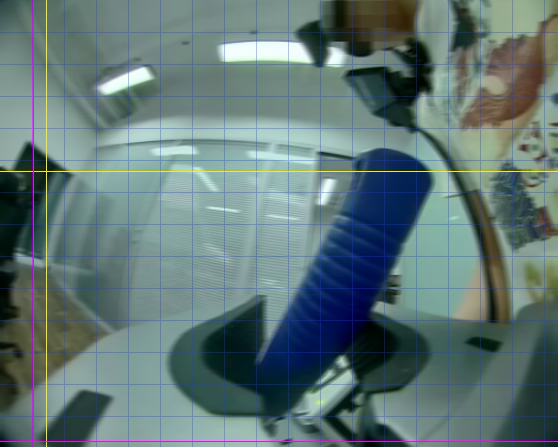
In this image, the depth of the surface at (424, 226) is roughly 1.04 m.
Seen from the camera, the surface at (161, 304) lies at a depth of 1.25 m.
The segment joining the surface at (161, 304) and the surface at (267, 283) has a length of 1.02 m.
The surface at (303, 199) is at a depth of 1.49 m.
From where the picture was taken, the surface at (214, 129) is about 1.86 m away.
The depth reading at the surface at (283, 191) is 1.53 m.
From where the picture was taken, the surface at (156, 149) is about 1.87 m away.
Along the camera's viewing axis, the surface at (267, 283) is 1.27 m out.
